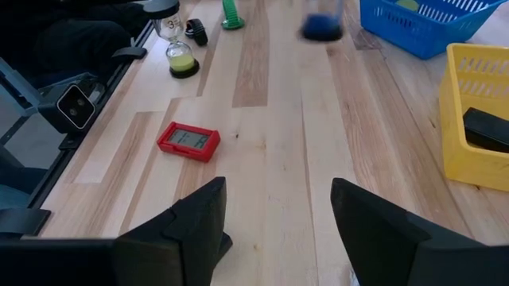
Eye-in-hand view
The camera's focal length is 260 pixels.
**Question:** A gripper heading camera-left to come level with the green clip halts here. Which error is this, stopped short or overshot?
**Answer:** stopped short

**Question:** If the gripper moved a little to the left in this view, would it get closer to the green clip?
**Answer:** yes

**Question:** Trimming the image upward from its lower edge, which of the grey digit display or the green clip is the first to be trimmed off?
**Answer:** the grey digit display

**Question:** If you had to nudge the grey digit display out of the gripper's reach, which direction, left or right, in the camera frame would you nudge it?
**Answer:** left

